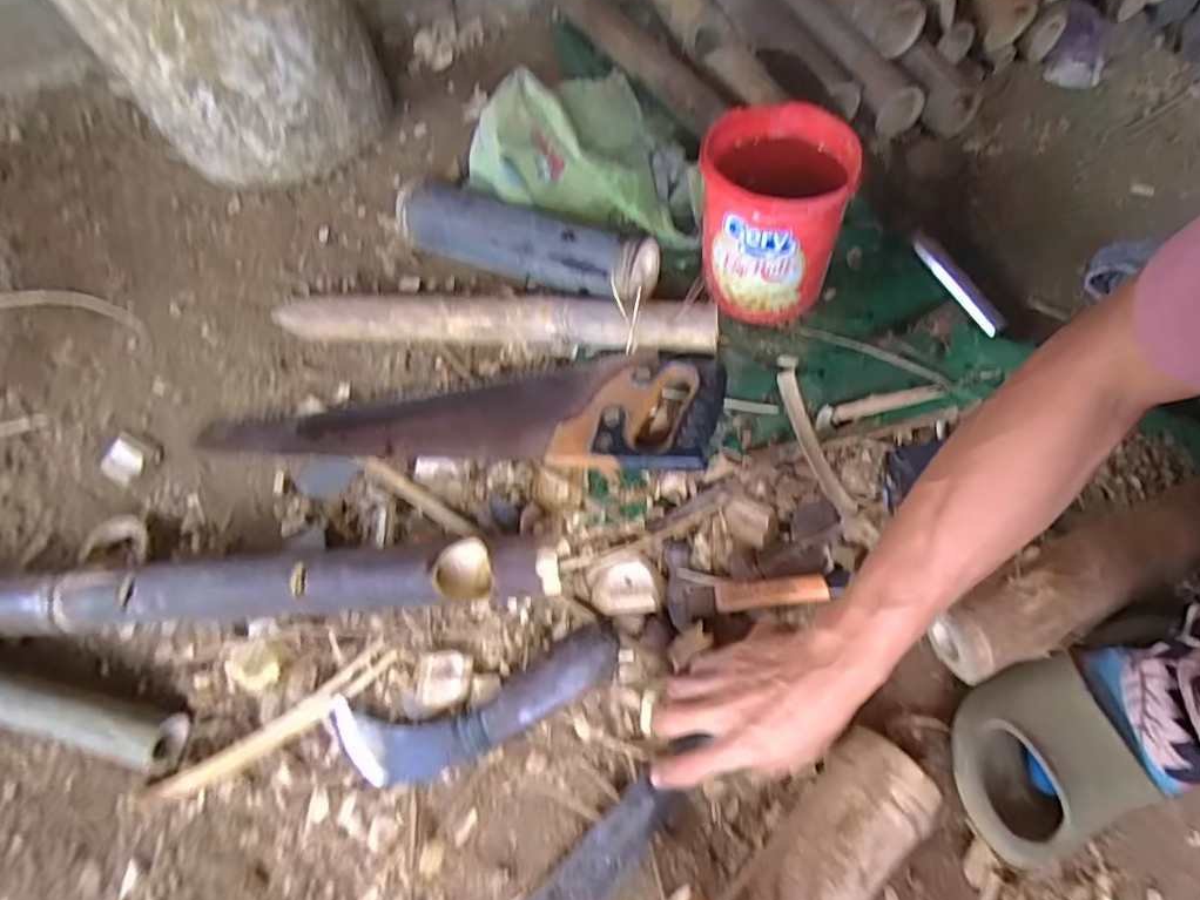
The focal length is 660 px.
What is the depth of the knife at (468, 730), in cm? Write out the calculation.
Edges: (333, 737), (619, 654)
True size across the view: about 22.6 cm
Size in pixels = sqrt((619 - 333)^2 + (737 - 654)^2) = 298 px
Depth = focal length * true size / size in pixels = 660 * 22.6 / 298 = 50.1 cm
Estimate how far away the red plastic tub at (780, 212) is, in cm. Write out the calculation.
Edges: (780, 103), (780, 325)
True size across the view: about 22.1 cm
Size in pixels = 325 - 103 = 222 px
Depth = focal length * true size / size in pixels = 660 * 22.1 / 222 = 65.7 cm
